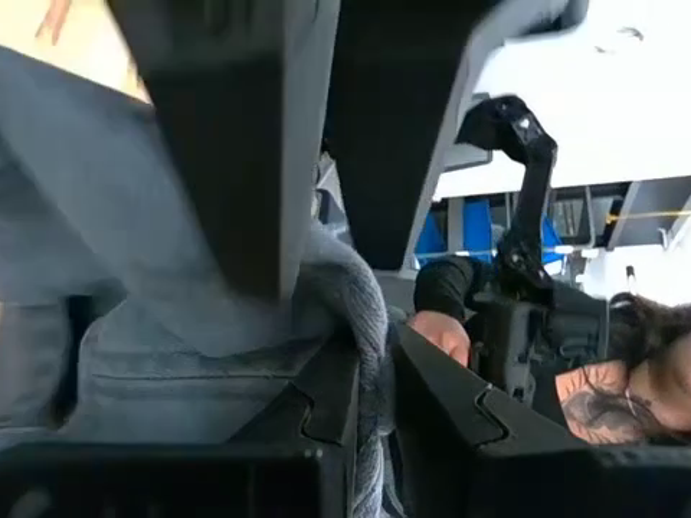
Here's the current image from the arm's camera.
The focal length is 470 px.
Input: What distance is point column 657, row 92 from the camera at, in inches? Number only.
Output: 116.2
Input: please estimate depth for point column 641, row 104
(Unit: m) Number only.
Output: 2.999
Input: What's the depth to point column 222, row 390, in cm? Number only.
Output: 11.1
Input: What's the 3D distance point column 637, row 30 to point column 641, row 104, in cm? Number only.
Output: 49.3
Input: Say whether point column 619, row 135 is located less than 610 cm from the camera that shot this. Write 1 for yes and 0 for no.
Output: 1
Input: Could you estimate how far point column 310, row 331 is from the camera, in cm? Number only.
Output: 10.6
